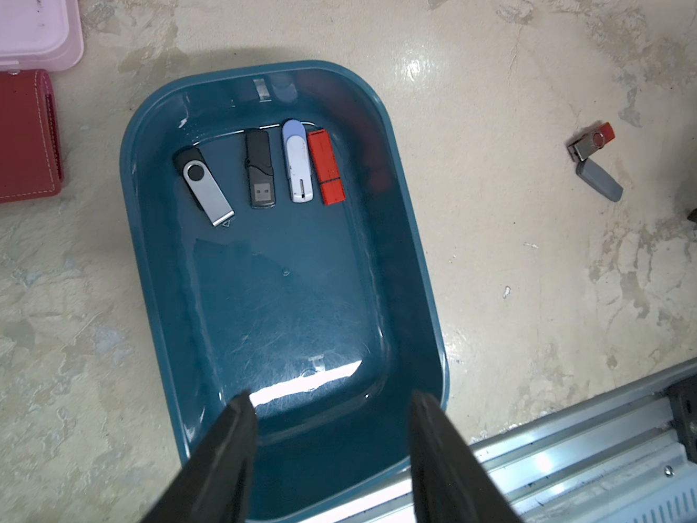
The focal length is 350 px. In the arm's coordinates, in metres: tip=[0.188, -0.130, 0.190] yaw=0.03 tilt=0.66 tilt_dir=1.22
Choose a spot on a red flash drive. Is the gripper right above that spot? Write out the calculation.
Red flash drive: at (318, 139)
Spot straight below the gripper: (272, 318)
Offset right in the image: about 0.031 m
Offset up in the image: about 0.128 m
Image right, in the arm's axes = (cos(yaw), sin(yaw)) = (cos(0.03), sin(0.03)) = (1.000, 0.030)
Image up, in the arm's axes = (-sin(yaw), cos(yaw)) = (-0.030, 1.000)
Move = offset right * image right + offset up * image up = 0.031 * (1.000, 0.030) + 0.128 * (-0.030, 1.000) = (0.027, 0.129) m
Goal = tip + move = (0.188, -0.130) + (0.027, 0.129) = (0.215, -0.001) m
Distance to move = sqrt(0.027^2 + 0.129^2) = 0.132 m
Lined up (within 0.02 m)? 0.132 >= 0.02, so no
